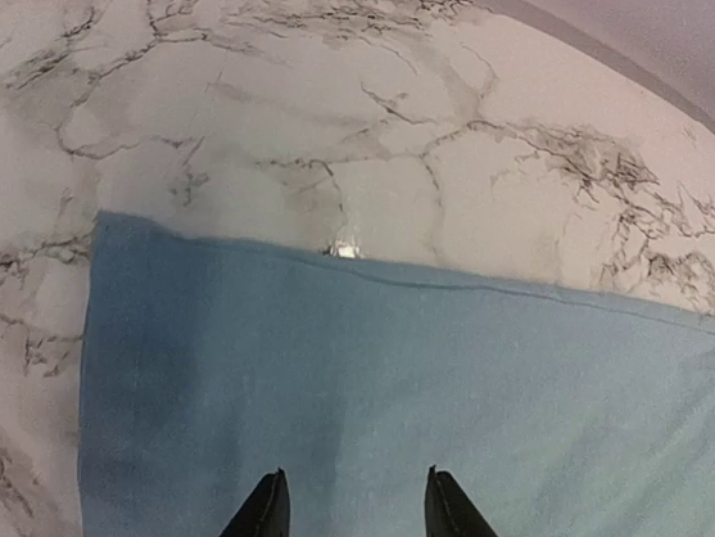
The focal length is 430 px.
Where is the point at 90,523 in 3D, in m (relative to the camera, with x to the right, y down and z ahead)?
(-0.104, 0.100, 0.127)

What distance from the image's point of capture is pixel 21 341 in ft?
0.421

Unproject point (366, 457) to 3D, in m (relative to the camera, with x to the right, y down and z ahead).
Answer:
(0.004, 0.073, 0.156)

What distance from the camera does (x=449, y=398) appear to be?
0.547 feet

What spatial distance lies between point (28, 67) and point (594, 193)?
0.275 m

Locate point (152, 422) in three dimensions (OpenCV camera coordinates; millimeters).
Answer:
(-74, 56, 139)

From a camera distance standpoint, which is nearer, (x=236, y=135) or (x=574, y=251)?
(x=236, y=135)

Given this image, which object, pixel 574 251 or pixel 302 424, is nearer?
pixel 302 424

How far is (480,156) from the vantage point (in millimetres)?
181

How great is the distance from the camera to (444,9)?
0.187 meters

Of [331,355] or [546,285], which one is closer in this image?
[331,355]

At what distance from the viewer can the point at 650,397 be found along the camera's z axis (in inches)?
7.73

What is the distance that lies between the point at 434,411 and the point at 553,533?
10.2cm

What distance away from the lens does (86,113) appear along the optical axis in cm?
14.2

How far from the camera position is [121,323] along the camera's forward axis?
0.139 metres

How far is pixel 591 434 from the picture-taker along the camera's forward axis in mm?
183

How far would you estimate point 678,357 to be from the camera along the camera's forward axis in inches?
8.07

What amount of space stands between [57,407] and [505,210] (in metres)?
0.200

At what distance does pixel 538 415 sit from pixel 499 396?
0.025 meters

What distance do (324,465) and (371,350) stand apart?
1.89 inches

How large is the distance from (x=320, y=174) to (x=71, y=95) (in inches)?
4.35
